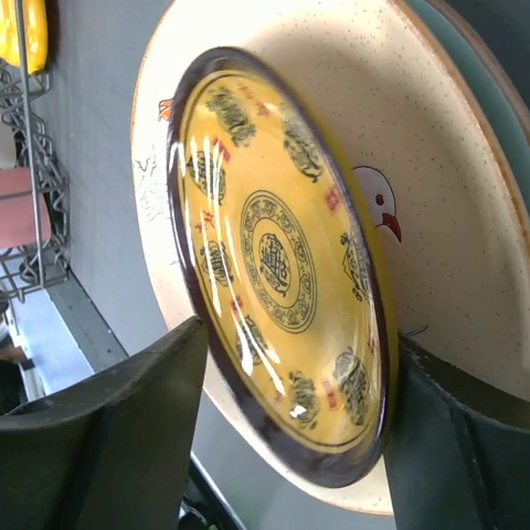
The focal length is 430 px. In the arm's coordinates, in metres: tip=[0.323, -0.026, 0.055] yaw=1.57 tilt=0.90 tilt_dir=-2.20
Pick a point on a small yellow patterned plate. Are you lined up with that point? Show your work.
Small yellow patterned plate: at (276, 254)
Where the gripper would land, going straight down: (300, 320)
Offset right in the image: about -0.014 m
Offset up in the image: about 0.021 m
Image right, in the arm's axes = (cos(yaw), sin(yaw)) = (cos(1.57), sin(1.57)) = (0.001, 1.000)
Image up, in the arm's axes = (-sin(yaw), cos(yaw)) = (-1.000, 0.001)
Move = offset right * image right + offset up * image up = -0.014 * (0.001, 1.000) + 0.021 * (-1.000, 0.001) = (-0.021, -0.014) m
Target = tip + move = (0.323, -0.026) + (-0.021, -0.014) = (0.302, -0.040) m
Length of the move = sqrt((-0.021)^2 + (-0.014)^2) = 0.025 m
Lined up (within 0.02 m)? 0.025 >= 0.02, so no
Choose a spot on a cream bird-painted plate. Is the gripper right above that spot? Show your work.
Cream bird-painted plate: at (441, 199)
Where the gripper would land, going straight down: (300, 320)
Offset right in the image: about 0.045 m
Offset up in the image: about 0.052 m
Image right, in the arm's axes = (cos(yaw), sin(yaw)) = (cos(1.57), sin(1.57)) = (0.001, 1.000)
Image up, in the arm's axes = (-sin(yaw), cos(yaw)) = (-1.000, 0.001)
Move = offset right * image right + offset up * image up = 0.045 * (0.001, 1.000) + 0.052 * (-1.000, 0.001) = (-0.052, 0.045) m
Target = tip + move = (0.323, -0.026) + (-0.052, 0.045) = (0.271, 0.019) m
Length of the move = sqrt((-0.052)^2 + 0.045^2) = 0.069 m
Lined up (within 0.02 m)? 0.069 >= 0.02, so no
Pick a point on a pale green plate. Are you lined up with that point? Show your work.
Pale green plate: at (518, 166)
Where the gripper would land, going straight down: (300, 320)
Offset right in the image: about 0.062 m
Offset up in the image: about 0.062 m
Image right, in the arm's axes = (cos(yaw), sin(yaw)) = (cos(1.57), sin(1.57)) = (0.001, 1.000)
Image up, in the arm's axes = (-sin(yaw), cos(yaw)) = (-1.000, 0.001)
Move = offset right * image right + offset up * image up = 0.062 * (0.001, 1.000) + 0.062 * (-1.000, 0.001) = (-0.062, 0.062) m
Target = tip + move = (0.323, -0.026) + (-0.062, 0.062) = (0.261, 0.036) m
Length of the move = sqrt((-0.062)^2 + 0.062^2) = 0.088 m
Lined up (within 0.02 m)? 0.088 >= 0.02, so no
